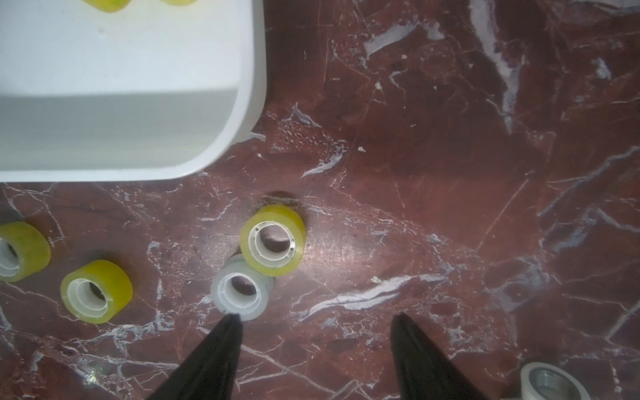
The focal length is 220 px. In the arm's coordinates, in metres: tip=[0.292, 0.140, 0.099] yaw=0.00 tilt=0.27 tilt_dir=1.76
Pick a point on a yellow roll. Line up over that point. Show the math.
Yellow roll: at (273, 240)
Going straight down, the gripper lands at: (321, 240)
Error right in the picture ≈ -0.040 m
Error up in the picture ≈ -0.002 m
Picture right, in the arm's axes = (cos(yaw), sin(yaw)) = (cos(0.00), sin(0.00)) = (1.000, 0.000)
Picture up, in the arm's axes = (-sin(yaw), cos(yaw)) = (0.000, 1.000)
Move = error right × picture right + error up × picture up = -0.040 × (1.000, 0.000) + (-0.002) × (0.000, 1.000) = (-0.040, -0.002) m
New position = tip + move = (0.292, 0.140) + (-0.040, -0.002) = (0.252, 0.138) m
Distance to move = √((-0.040)² + (-0.002)²) = 0.040 m
Lined up already (within 0.02 m)? 0.040 ≥ 0.02, so no
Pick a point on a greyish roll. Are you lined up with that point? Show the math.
Greyish roll: at (240, 291)
Going straight down, the gripper lands at: (321, 240)
Error right in the picture ≈ -0.071 m
Error up in the picture ≈ -0.048 m
Picture right, in the arm's axes = (cos(yaw), sin(yaw)) = (cos(0.00), sin(0.00)) = (1.000, 0.000)
Picture up, in the arm's axes = (-sin(yaw), cos(yaw)) = (0.000, 1.000)
Move = error right × picture right + error up × picture up = -0.071 × (1.000, 0.000) + (-0.048) × (0.000, 1.000) = (-0.071, -0.048) m
New position = tip + move = (0.292, 0.140) + (-0.071, -0.048) = (0.221, 0.092) m
Distance to move = √((-0.071)² + (-0.048)²) = 0.086 m
Lined up (within 0.02 m)? 0.086 ≥ 0.02, so no
